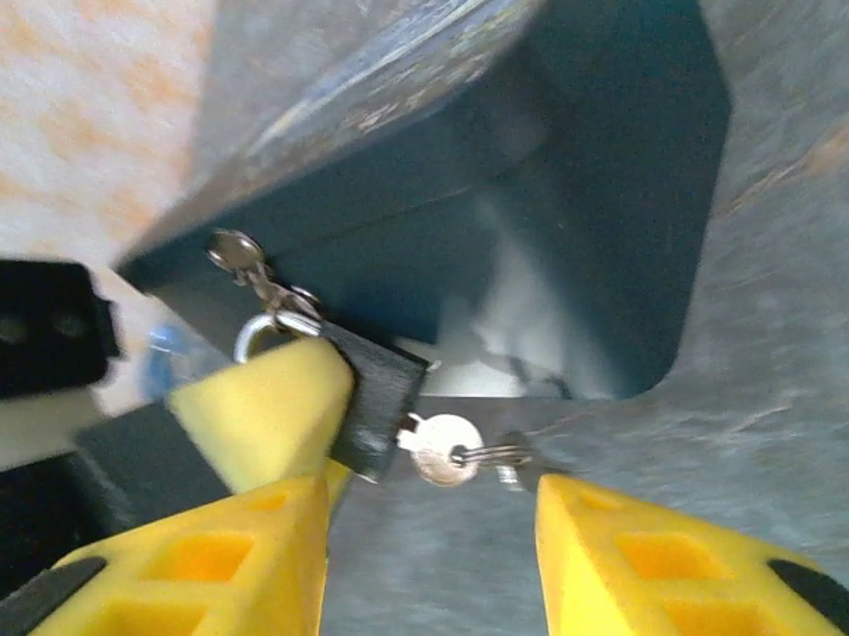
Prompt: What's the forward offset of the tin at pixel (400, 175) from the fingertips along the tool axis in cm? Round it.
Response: 2 cm

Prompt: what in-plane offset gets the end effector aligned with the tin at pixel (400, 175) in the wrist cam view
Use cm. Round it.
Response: left 1 cm and up 5 cm

